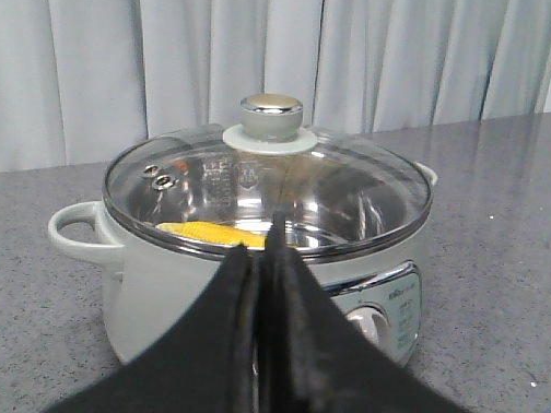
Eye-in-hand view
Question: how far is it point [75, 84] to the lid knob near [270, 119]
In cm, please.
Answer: Approximately 46.0 cm.

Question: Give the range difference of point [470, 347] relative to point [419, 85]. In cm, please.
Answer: Approximately -52.2 cm.

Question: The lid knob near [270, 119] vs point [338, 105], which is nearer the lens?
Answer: The lid knob near [270, 119].

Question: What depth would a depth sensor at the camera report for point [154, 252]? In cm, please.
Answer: Approximately 32.0 cm.

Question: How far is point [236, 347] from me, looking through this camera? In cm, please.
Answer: Approximately 8.2 cm.

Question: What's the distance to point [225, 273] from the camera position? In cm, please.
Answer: Approximately 10.9 cm.

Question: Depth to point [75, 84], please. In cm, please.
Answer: Approximately 72.2 cm.

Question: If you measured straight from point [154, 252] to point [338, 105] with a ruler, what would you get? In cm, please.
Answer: Approximately 66.2 cm.

